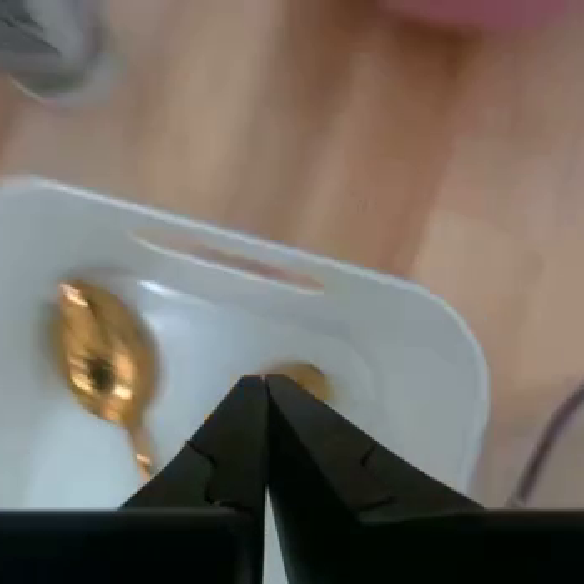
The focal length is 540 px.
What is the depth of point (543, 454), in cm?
19.4
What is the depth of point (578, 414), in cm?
19.5
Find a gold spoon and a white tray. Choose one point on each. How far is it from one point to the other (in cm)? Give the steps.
Gold spoon: at (104, 342), depth ≈ 19.1 cm
White tray: at (247, 306), depth ≈ 20.9 cm
Offset in the image plane ≈ 5.3 cm
Depth offset = 20.9 - 19.1 = 1.8 cm
Total distance = √(offset in the image plane² + depth offset²) = √(5.3² + 1.8²) = 5.6 cm
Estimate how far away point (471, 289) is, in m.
0.206
